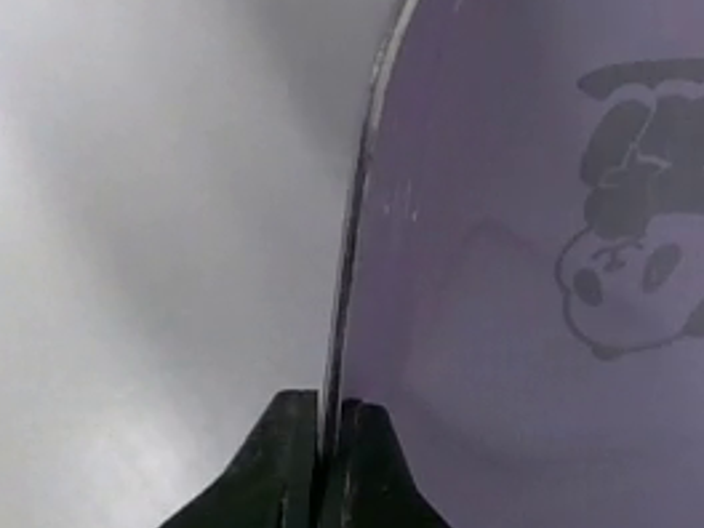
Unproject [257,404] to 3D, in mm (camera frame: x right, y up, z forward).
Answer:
(-18, -26, 196)

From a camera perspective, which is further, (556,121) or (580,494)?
(580,494)

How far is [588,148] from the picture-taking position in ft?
0.550

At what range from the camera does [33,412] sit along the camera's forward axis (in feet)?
0.646

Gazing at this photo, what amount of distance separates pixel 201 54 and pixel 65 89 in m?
0.023

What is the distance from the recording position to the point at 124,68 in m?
0.171

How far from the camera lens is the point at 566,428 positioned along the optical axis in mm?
185

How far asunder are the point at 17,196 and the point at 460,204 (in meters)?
0.075

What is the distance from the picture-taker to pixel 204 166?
17.8 centimetres

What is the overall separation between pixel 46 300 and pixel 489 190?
0.266ft

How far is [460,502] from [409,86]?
0.073 metres

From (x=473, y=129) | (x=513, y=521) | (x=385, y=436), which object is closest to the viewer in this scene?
(x=385, y=436)

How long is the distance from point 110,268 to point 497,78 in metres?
0.075

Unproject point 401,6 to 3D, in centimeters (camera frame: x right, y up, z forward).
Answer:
(0.8, 3.9, 16.0)

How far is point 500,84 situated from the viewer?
16.3cm

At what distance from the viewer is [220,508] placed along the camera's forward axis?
3.92 inches

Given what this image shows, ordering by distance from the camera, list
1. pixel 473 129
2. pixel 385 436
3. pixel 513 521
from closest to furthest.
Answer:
1. pixel 385 436
2. pixel 473 129
3. pixel 513 521

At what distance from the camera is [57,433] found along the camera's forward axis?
0.199 m

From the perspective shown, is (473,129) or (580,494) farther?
(580,494)

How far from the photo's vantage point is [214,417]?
0.197 m

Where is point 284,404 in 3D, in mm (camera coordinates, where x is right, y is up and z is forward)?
(-9, -19, 140)

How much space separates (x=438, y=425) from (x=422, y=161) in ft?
0.152

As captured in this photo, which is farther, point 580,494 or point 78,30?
point 580,494
